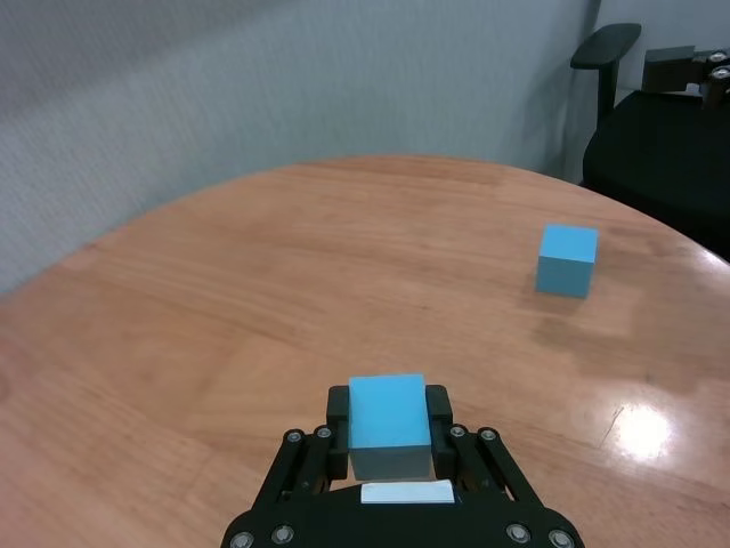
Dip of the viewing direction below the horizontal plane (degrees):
43 deg
